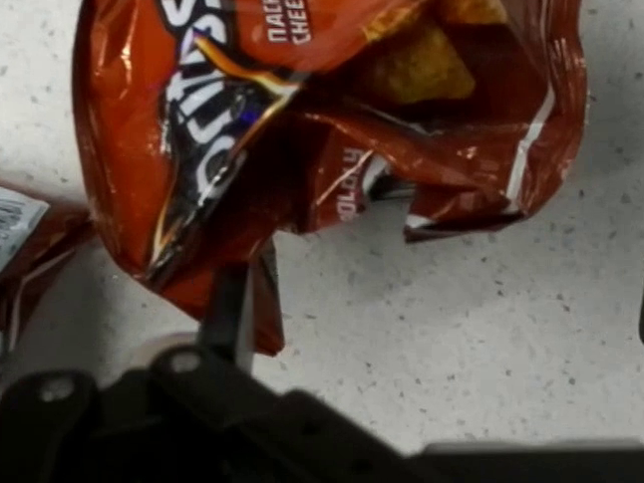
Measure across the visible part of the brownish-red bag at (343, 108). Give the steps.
Real span ~ 13.4 cm
Edge pixels: (83, 158), (583, 63)
Apparent span = sqrt((583 - 83)**2 + (158 - 63)**2) = 509 px
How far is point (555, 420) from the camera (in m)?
0.251
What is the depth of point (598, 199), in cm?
23.4
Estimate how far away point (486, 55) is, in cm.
18.0
